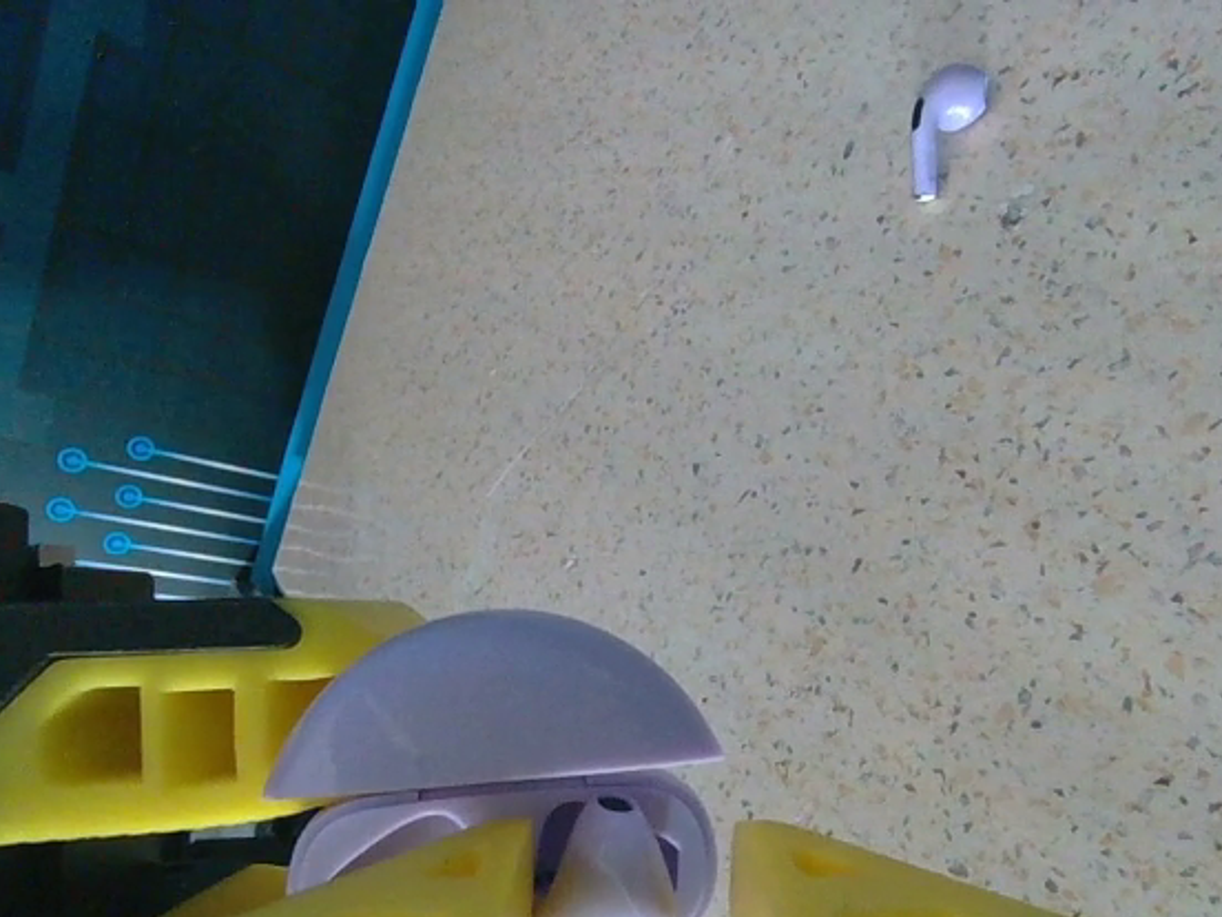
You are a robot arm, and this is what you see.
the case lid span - 37 millimetres
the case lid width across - 17 millimetres
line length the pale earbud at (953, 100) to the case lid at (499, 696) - 206 millimetres
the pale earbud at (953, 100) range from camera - 217 millimetres
